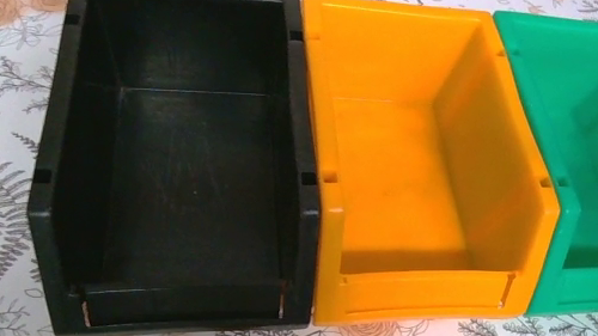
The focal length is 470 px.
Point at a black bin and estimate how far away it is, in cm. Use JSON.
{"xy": [174, 201], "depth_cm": 27.8}
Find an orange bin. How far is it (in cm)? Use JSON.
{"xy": [439, 203], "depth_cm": 31.0}
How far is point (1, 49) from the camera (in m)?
0.305
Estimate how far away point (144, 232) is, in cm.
26.7
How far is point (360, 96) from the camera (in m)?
0.331
